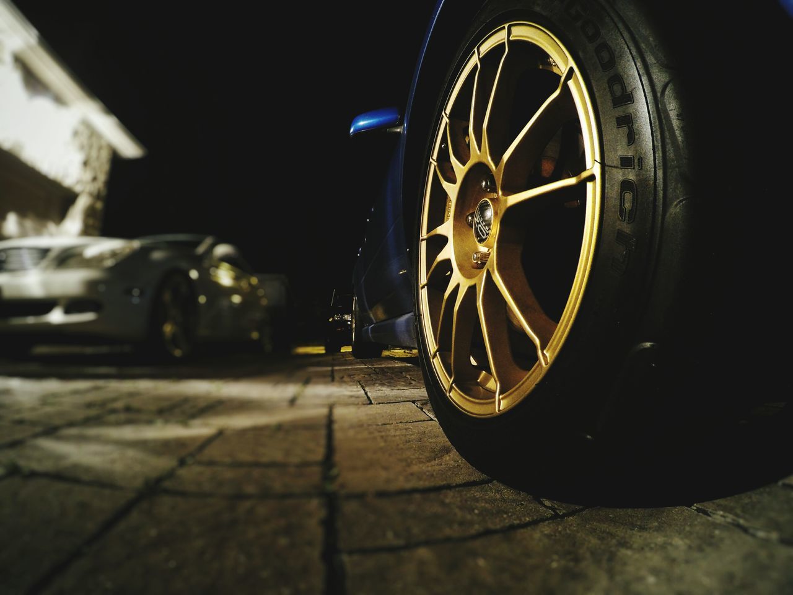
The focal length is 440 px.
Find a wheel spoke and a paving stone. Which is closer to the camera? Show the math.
Wheel spoke: at (497, 337), depth ≈ 50.7 cm
Paving stone: at (432, 515), depth ≈ 37.6 cm
Depths: 37.6 < 50.7
Answer: paving stone
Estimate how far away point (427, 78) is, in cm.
66.7
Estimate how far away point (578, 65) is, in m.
0.396
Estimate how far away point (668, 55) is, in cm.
33.9
